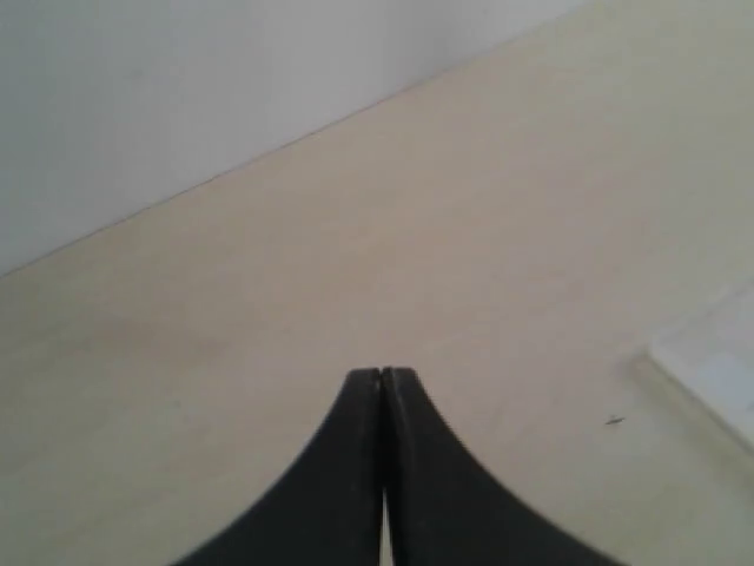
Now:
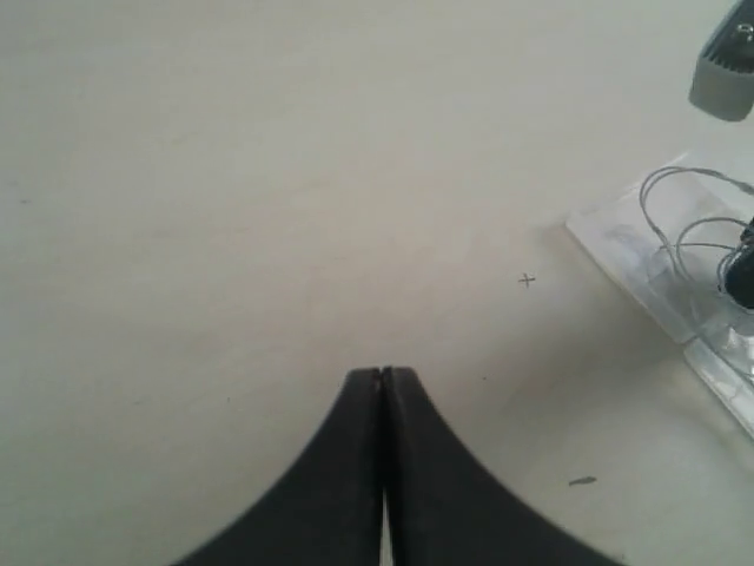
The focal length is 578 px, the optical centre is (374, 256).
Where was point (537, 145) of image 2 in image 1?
[614, 274]
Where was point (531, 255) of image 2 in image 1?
[618, 395]
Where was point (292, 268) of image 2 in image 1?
hidden
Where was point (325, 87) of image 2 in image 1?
[406, 253]
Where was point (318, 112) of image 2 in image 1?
[401, 278]
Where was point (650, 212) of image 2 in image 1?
[749, 330]
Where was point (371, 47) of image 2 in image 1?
[444, 207]
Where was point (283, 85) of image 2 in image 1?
[370, 258]
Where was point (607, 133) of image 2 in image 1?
[690, 249]
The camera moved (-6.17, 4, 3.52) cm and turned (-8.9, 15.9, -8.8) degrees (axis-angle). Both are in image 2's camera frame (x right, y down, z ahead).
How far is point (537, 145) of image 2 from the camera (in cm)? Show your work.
In image 1: (614, 274)
Lens distortion: small
With the camera's turn undone = (614, 274) rotated by (8.9, -15.9, 8.8) degrees = (444, 208)
Parallax in x = 444 − 537 = -93 px
Pixels from centre = 444 − 374 = 70 px
Depth = (focal length × move right − pixels from centre × move ahead) / parallax = (578 × (-6.17) − 70 × 3.52) / (-93) = (-3566.26 − 246.4) / (-93) = -3812.66 / (-93) = 41.0 cm
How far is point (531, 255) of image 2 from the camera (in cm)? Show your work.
In image 1: (618, 395)
Lens distortion: small
With the camera's turn undone = (618, 395) rotated by (8.9, -15.9, 8.8) degrees = (426, 317)
Parallax in x = 426 − 531 = -105 px
Pixels from centre = 426 − 374 = 52 px
Depth = (focal length × move right − pixels from centre × move ahead) / parallax = (578 × (-6.17) − 52 × 3.52) / (-105) = (-3566.26 − 183.04) / (-105) = -3749.3 / (-105) = 35.7 cm
